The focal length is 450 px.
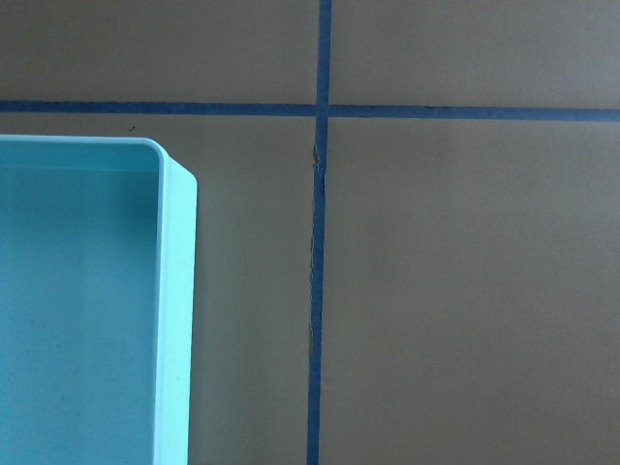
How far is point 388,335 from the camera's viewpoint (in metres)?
0.381

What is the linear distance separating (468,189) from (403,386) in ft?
0.575

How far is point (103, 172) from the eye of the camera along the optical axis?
15.02 inches

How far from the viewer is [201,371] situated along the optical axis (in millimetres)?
386

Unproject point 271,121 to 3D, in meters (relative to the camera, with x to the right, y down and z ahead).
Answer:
(-0.034, -0.093, 0.381)

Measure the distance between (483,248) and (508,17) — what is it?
0.636 feet

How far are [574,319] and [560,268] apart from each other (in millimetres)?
44

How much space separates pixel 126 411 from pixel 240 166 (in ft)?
0.763

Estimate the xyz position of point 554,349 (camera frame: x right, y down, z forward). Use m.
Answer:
(0.205, 0.100, 0.377)

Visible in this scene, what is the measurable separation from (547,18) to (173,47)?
1.035 feet

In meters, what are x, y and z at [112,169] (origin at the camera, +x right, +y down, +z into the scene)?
(-0.168, -0.053, 0.380)

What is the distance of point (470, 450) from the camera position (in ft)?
1.246

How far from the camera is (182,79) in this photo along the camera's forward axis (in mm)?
382

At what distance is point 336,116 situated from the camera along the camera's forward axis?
1.244 ft

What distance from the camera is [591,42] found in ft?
1.219

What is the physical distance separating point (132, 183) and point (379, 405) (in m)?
0.283

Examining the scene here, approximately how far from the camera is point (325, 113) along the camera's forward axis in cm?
37.9

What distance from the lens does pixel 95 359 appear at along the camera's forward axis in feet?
1.263
